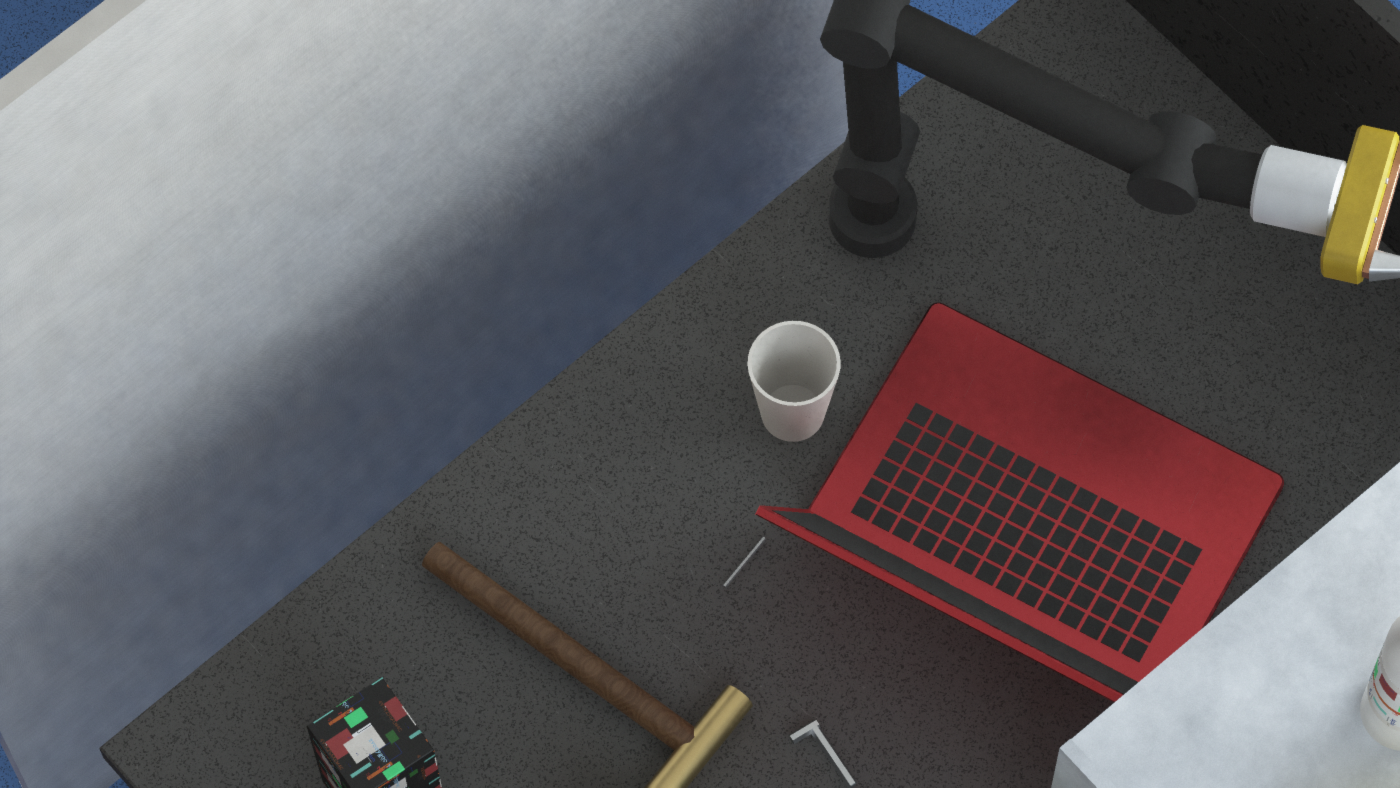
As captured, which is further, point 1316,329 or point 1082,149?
point 1316,329

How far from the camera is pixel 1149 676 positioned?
3107mm

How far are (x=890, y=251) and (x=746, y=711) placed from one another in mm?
424

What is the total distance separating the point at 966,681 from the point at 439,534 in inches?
17.49

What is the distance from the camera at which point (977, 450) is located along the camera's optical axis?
3.479m

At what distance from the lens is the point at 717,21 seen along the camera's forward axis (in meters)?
3.855

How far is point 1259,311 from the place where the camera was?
11.615ft

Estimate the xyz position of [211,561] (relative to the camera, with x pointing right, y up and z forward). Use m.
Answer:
(-0.451, -0.155, 3.936)

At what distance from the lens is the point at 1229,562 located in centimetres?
343.9

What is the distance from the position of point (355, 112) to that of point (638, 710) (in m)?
0.536

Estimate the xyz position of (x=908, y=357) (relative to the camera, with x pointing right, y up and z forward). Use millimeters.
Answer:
(172, 30, 3514)

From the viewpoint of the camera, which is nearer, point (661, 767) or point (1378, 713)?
point (1378, 713)

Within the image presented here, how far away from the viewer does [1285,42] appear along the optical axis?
3.463 metres

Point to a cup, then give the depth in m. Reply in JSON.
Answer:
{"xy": [793, 378], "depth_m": 3.504}

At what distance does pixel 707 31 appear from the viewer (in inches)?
151.80

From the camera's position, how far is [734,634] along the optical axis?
11.259 ft

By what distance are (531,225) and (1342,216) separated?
35.84 inches
